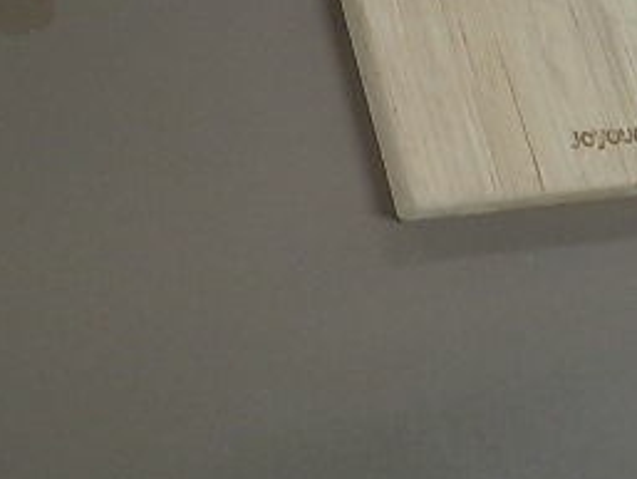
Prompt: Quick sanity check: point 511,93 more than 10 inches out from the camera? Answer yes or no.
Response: Yes

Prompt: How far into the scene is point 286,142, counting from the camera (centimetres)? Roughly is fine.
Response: ~49 centimetres

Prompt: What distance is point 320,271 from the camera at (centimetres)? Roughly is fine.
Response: ~47 centimetres

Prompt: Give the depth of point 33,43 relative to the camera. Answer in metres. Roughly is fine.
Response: ~0.47 metres

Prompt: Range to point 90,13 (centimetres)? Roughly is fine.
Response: ~48 centimetres

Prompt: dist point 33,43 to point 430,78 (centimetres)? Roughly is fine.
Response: ~17 centimetres

